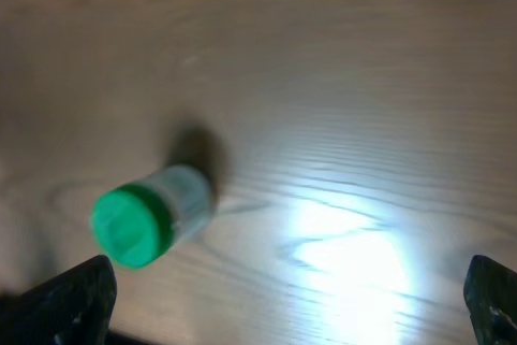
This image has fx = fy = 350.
**Forward gap along the tool axis between gripper tips and the bottle?**
roughly 0.152 meters

**Does the bottle lie left or right of the jaws?**
left

